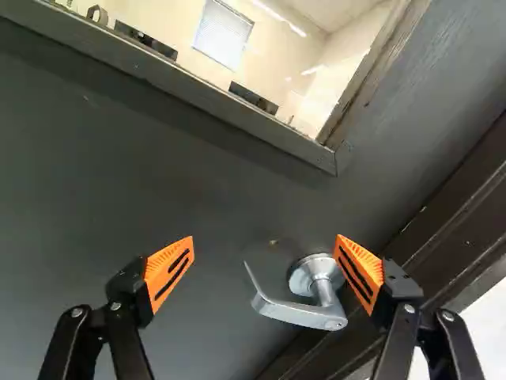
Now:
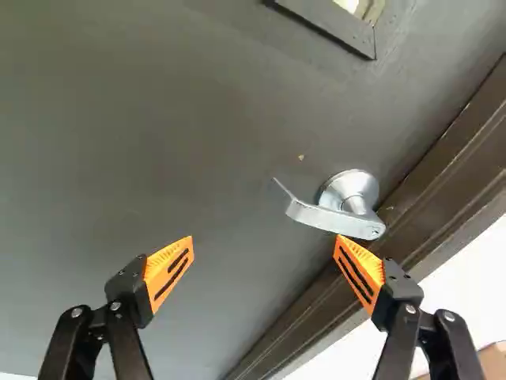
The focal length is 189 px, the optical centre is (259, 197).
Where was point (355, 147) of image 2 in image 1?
[322, 237]
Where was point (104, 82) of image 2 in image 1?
[90, 177]
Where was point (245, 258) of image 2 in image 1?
[215, 327]
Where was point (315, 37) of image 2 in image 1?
[284, 156]
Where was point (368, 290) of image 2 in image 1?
on the gripper
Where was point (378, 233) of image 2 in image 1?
[341, 325]
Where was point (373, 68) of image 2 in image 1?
[335, 182]
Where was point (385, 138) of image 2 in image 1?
[349, 231]
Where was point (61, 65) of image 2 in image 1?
[50, 161]
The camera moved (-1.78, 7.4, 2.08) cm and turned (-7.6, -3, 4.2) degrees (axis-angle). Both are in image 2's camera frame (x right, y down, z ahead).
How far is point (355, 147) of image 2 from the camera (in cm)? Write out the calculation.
Match in image 1: (322, 237)
Lens distortion: small
Corrected for the turn = (322, 237) rotated by (7.6, 3, -4.2) degrees = (334, 207)
Parallax in y = 207 - 147 = 60 px
Pixels from centre = 207 - 197 = 10 px
Depth = (focal length * move down - pixels from centre * move ahead) / parallax = (189 * 7.4 - 10 * 2.08) / 60 = (1398.6 - 20.8) / 60 = 1377.8 / 60 = 23.0 cm
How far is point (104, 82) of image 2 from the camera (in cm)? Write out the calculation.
Match in image 1: (90, 177)
Lens distortion: small
Corrected for the turn = (90, 177) rotated by (7.6, 3, -4.2) degrees = (102, 165)
Parallax in y = 165 - 82 = 83 px
Pixels from centre = 165 - 197 = -32 px
Depth = (focal length * move down - pixels from centre * move ahead) / parallax = (189 * 7.4 - (-32) * 2.08) / 83 = (1398.6 - (-66.56)) / 83 = 1465.16 / 83 = 17.7 cm
